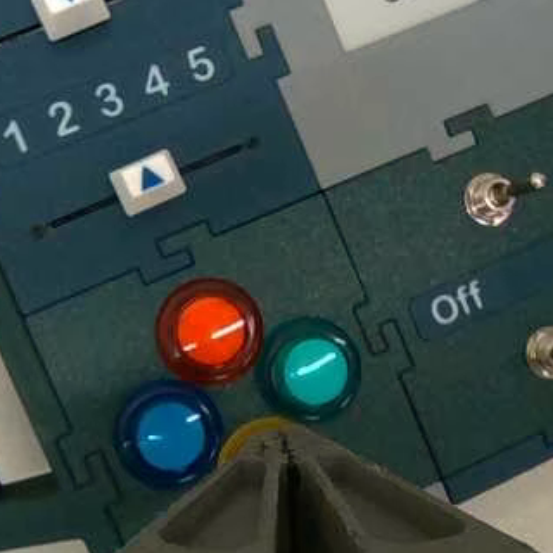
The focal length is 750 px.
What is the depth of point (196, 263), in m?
0.230
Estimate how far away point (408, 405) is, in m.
0.238
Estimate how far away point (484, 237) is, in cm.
24.1
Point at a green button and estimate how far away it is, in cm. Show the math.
Position in the image: (315, 363)
Edges: (300, 343), (330, 402)
Size in the image = sqrt((330 - 300)^2 + (402 - 343)^2) = 66 px
Physical size ≈ 2.0 cm
Distance = focal length * physical size / size in the image = 750 * 2.0 / 66 = 22.7 cm
